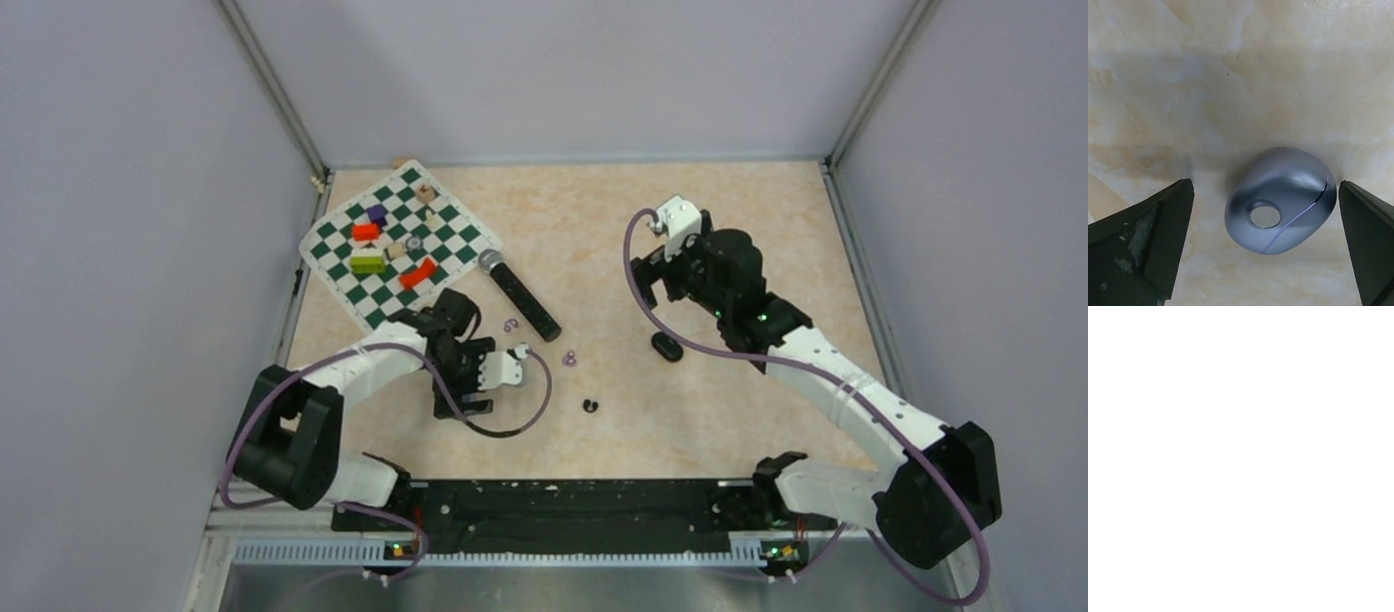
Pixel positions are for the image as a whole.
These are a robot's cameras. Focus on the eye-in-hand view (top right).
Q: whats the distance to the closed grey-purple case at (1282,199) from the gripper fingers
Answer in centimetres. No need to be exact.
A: 2cm
